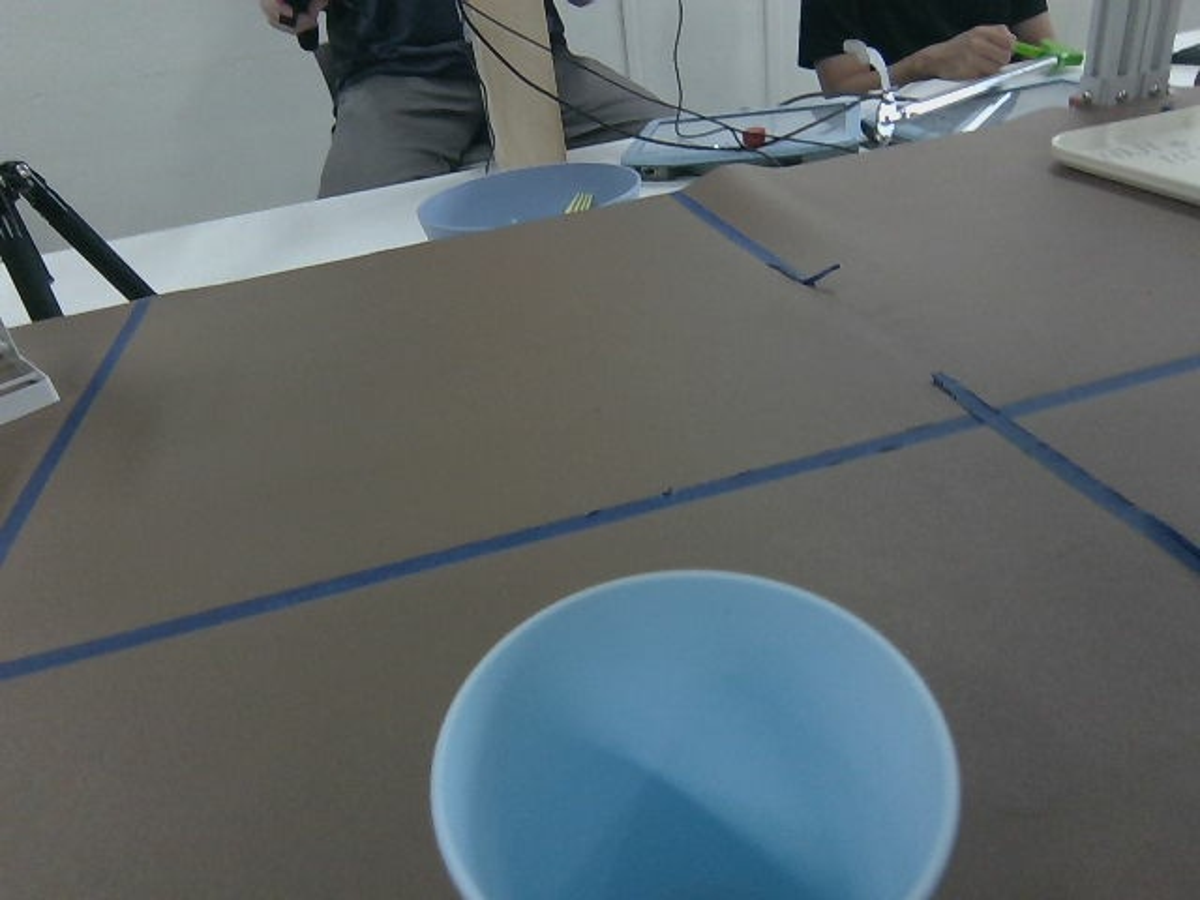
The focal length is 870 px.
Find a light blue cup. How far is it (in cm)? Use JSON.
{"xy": [677, 735], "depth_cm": 18.3}
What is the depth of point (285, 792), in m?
0.24
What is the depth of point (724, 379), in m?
0.41
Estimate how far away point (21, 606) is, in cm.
33.0
